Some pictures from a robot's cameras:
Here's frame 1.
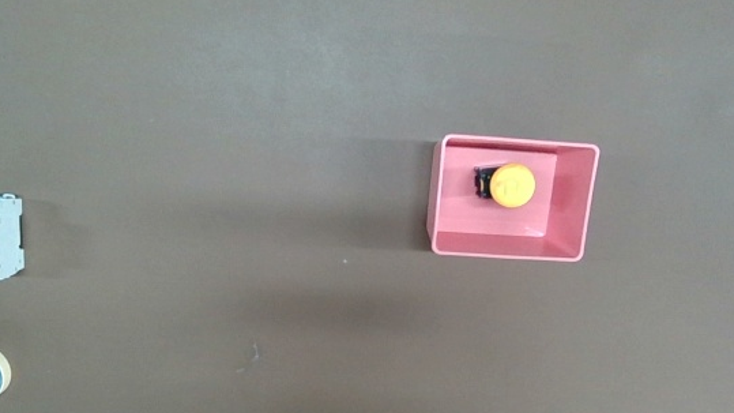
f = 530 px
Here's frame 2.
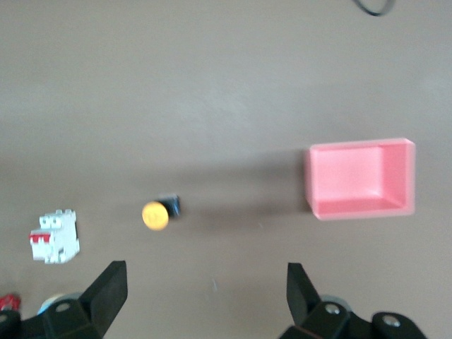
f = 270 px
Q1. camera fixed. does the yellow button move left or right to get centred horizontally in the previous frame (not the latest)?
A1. left

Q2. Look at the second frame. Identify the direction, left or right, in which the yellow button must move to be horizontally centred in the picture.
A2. right

